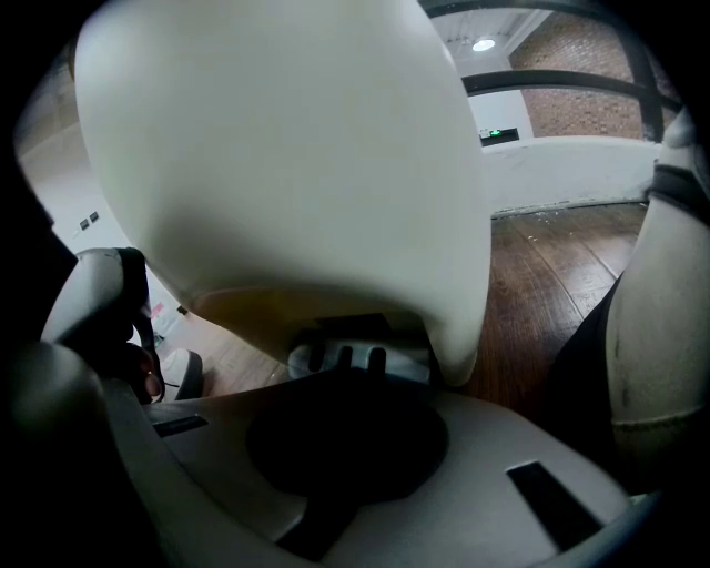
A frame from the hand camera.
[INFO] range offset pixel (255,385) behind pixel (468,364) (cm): 9.1
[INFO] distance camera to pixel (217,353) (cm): 28.4
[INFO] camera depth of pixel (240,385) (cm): 18.9
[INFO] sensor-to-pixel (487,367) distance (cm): 9.0
